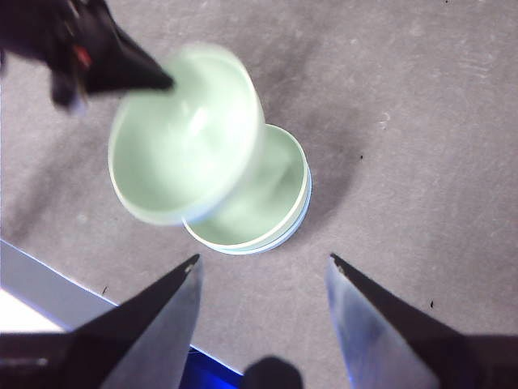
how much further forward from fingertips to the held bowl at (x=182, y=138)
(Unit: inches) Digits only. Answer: 8.2
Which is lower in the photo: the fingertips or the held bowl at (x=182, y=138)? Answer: the fingertips
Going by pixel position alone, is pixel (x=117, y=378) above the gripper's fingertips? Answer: no
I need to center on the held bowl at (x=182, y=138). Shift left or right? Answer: left
